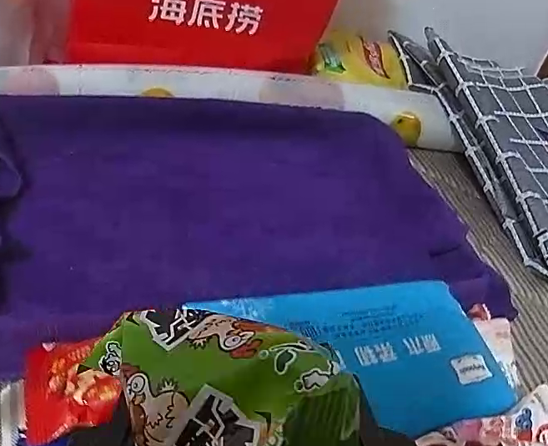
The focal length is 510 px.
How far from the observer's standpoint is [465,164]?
1.781 feet

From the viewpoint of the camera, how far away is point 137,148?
0.38 meters

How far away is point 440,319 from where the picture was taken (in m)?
0.25

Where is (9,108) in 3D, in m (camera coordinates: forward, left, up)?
(0.330, 0.189, 0.086)

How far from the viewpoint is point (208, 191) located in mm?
363

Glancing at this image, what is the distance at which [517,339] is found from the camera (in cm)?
35.4

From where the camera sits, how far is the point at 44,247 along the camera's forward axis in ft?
0.93

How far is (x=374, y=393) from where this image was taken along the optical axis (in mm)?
208

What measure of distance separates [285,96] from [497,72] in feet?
1.12

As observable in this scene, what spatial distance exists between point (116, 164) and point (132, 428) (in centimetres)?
29.3

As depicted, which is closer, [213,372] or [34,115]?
[213,372]

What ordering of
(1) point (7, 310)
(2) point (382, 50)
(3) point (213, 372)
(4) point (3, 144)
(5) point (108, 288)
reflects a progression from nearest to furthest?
(3) point (213, 372)
(1) point (7, 310)
(5) point (108, 288)
(4) point (3, 144)
(2) point (382, 50)

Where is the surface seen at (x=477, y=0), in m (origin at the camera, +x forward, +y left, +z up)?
(0.602, -0.273, 0.298)

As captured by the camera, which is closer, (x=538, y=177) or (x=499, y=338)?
(x=499, y=338)

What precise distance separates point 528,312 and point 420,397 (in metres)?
0.22

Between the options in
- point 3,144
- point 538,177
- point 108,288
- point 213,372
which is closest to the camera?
point 213,372

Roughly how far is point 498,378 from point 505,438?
0.145 feet

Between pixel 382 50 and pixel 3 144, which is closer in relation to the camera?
pixel 3 144

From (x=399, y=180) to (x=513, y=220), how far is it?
130 mm

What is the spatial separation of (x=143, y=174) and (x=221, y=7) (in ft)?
0.54

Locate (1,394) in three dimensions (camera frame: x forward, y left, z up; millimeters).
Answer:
(212, 131, -82)

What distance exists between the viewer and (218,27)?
420 mm

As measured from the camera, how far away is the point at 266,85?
16.65 inches
